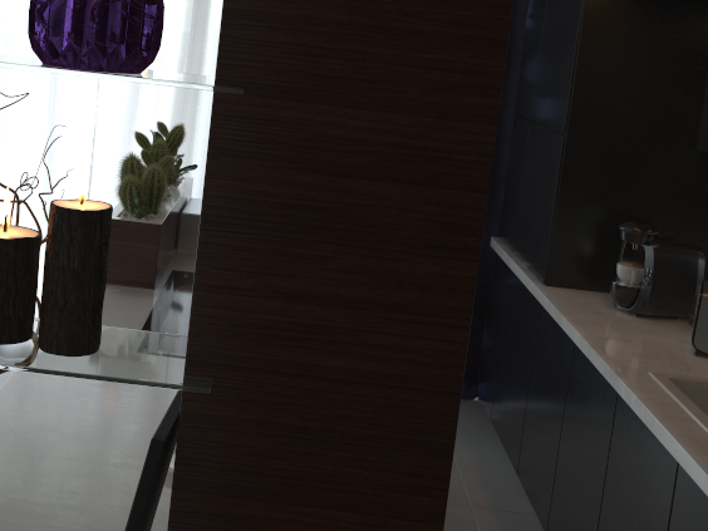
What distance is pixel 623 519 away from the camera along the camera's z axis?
310 centimetres

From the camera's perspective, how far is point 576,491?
3.54 meters

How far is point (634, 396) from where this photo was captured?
2.99 m

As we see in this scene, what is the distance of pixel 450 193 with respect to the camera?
108 centimetres

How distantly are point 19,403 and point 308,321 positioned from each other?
1.41 m

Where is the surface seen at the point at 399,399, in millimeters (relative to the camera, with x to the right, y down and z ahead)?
(44, 131, 1126)

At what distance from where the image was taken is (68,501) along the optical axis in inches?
75.7

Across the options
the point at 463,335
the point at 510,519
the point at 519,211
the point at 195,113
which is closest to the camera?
the point at 463,335

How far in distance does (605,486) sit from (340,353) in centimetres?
233

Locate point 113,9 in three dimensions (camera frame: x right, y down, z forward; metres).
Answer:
(-0.23, -0.24, 1.01)

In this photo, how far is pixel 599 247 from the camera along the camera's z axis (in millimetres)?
4163

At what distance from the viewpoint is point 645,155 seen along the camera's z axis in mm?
4098

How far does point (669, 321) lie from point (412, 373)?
292 centimetres

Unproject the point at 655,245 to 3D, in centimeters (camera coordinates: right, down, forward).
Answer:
(100, -7, 382)

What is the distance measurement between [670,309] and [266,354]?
2.99m

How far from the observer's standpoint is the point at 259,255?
42.8 inches

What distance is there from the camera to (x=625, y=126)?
4073 millimetres

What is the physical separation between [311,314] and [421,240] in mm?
129

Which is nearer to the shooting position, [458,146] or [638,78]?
[458,146]

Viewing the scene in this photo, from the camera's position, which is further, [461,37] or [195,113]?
[195,113]

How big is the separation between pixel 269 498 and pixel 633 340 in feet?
8.48

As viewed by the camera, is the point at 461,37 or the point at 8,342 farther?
the point at 8,342

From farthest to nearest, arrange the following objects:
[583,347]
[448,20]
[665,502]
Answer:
[583,347], [665,502], [448,20]
